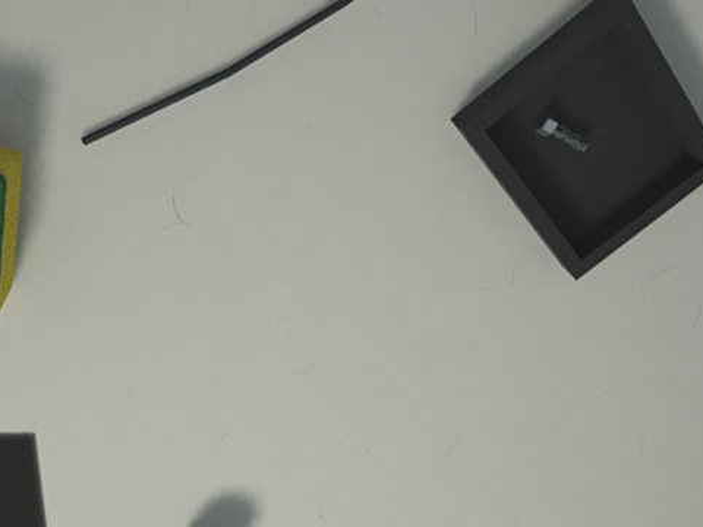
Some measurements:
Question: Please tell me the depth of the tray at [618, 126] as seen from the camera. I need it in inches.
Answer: Around 14.9in.

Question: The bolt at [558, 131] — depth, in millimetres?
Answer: Maybe 366mm.

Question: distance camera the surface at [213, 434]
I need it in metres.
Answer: Its depth is about 0.417m.

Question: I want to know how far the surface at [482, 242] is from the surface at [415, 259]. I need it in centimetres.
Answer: I get 3.6cm.

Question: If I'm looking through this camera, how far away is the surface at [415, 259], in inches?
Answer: Approximately 15.5in.

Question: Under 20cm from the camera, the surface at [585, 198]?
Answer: No.

